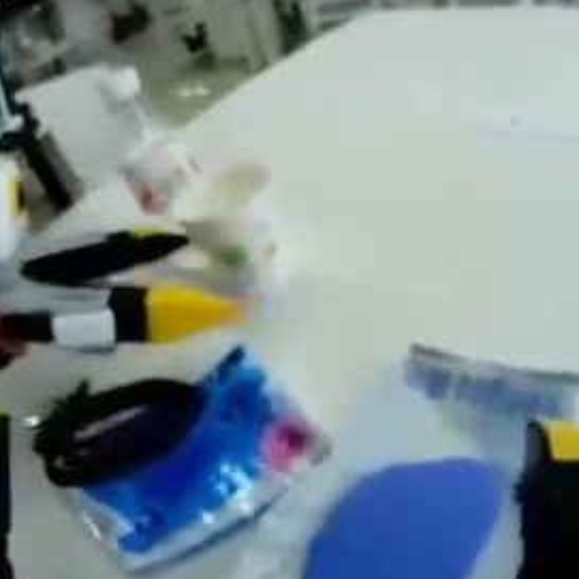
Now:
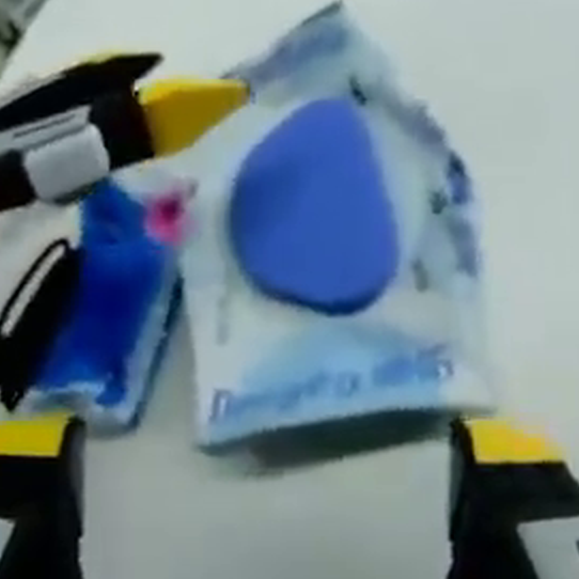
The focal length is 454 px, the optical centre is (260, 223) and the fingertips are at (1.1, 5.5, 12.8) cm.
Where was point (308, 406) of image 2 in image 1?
out of view
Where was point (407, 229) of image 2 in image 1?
out of view
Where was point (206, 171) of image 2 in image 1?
[340, 447]
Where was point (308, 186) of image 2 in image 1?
[401, 539]
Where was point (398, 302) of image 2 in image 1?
out of view
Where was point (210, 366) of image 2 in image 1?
out of view
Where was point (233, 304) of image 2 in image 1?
out of view
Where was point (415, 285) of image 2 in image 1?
out of view
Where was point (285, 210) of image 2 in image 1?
[366, 544]
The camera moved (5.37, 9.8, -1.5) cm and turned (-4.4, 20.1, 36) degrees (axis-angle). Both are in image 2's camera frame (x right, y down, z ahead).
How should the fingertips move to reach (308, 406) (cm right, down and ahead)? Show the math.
Same point in image 1: out of view, so can't triangulate
Estimated depth ≈ 13.7 cm
Right of the camera ≈ 1.5 cm
Down from the camera ≈ 5.9 cm
From the fingertips = (right, down, depth) - fingertips = (1.5, 5.9, 13.7) - (1.1, 5.5, 12.8) = (0.4, 0.4, 0.9) cm
Between the fingers? maybe
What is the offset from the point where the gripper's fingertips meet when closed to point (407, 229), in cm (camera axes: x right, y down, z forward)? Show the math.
Same point in image 1: out of view, so can't triangulate
Estimated depth ≈ 17.1 cm
Right of the camera ≈ 5.7 cm
Down from the camera ≈ 0.2 cm
From the fingertips = (right, down, depth) - fingertips = (5.7, 0.2, 17.1) - (1.1, 5.5, 12.8) = (4.6, -5.3, 4.3) cm
Between the fingers? no
